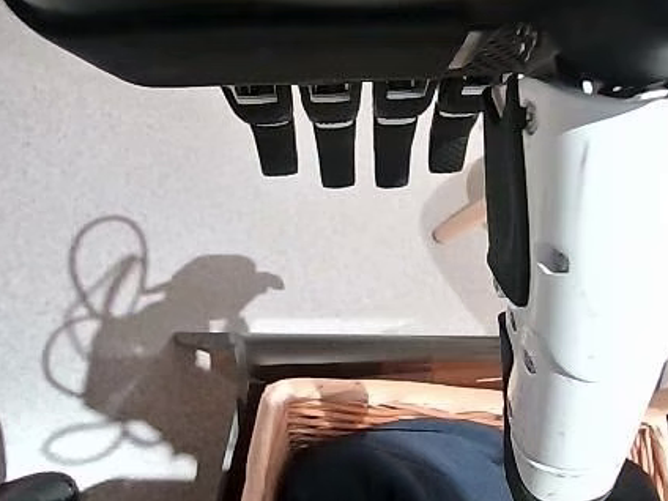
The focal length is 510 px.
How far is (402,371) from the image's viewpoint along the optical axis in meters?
0.28

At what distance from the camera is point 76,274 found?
0.56m

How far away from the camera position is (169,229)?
61.6 centimetres

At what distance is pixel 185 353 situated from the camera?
1.891 feet

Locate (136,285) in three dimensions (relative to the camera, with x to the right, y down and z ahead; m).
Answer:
(-0.217, 0.038, 0.580)

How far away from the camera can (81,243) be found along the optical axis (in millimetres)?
574

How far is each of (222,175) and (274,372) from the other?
45.6 cm

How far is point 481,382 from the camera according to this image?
297mm

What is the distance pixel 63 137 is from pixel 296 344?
0.48 metres

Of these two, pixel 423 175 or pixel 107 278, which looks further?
pixel 423 175

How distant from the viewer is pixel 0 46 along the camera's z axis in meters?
0.61

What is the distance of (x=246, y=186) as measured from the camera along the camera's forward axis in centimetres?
67.3

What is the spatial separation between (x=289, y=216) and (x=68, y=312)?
273 mm

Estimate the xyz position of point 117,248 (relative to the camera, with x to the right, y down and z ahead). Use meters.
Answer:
(-0.241, -0.004, 0.586)

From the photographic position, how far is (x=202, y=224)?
2.076 ft

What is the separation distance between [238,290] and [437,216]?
330mm

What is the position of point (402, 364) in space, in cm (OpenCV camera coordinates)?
(3.7, 6.2, 28.0)

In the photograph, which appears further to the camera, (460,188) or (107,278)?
(460,188)

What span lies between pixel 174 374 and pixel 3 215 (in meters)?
0.24

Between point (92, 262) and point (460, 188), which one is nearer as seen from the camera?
point (92, 262)

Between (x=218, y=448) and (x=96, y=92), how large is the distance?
447mm
